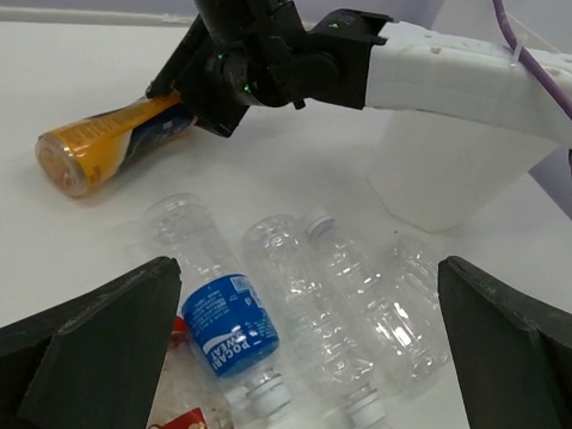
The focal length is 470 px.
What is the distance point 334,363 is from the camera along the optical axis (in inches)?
17.59

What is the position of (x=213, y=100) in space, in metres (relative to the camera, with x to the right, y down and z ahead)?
(-0.073, -0.114, 0.477)

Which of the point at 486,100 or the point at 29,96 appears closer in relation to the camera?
the point at 486,100

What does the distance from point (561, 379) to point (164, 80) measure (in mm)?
474

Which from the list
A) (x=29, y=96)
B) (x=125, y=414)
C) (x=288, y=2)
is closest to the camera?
(x=125, y=414)

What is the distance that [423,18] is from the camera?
3.285ft

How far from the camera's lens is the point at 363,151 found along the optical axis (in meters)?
0.68

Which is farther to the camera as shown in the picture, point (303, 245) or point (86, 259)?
point (303, 245)

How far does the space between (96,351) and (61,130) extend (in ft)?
1.31

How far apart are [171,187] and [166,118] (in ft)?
0.24

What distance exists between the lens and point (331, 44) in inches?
13.49

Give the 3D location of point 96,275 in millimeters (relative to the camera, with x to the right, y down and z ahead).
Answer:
(-169, 54, 434)

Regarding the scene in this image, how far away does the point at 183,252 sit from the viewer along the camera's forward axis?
1.503 ft

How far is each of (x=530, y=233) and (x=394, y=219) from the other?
0.816ft

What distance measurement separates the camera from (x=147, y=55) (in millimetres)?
647

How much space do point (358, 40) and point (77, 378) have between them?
0.987ft

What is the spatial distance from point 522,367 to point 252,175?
50.6 cm

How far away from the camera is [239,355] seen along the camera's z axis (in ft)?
1.27

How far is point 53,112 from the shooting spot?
532mm

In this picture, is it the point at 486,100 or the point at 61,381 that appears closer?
the point at 61,381

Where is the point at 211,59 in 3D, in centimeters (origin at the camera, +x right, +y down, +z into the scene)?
(-6.9, -14.7, 44.7)

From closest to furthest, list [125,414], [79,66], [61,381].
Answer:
1. [61,381]
2. [125,414]
3. [79,66]

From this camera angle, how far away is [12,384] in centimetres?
7.4
